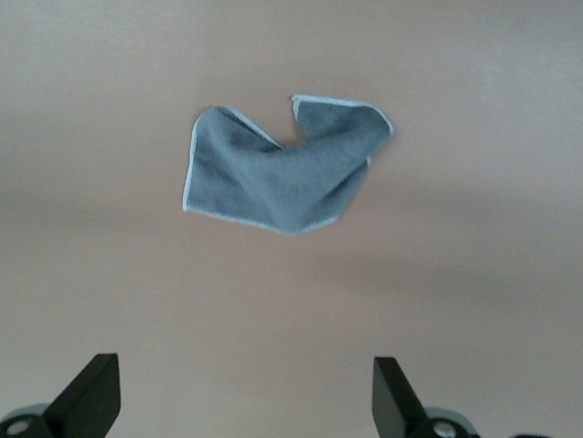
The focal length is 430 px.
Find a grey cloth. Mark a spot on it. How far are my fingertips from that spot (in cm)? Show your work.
Where the fingertips would meet: pixel (250, 365), depth ≈ 16.4 cm
Grey cloth: pixel (245, 179), depth ≈ 47.3 cm
Ahead = object depth - fingertip depth = 47.3 - 16.4 = 30.9 cm
Right of the fingertips ≈ -2.6 cm
Down from the fingertips ≈ -9.2 cm
Distance = √(ahead² + right² + down²) = √(30.9² + (-2.6)² + (-9.2)²) = 32.3 cm
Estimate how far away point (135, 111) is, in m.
0.464
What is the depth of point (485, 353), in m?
0.539
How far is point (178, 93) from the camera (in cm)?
45.9
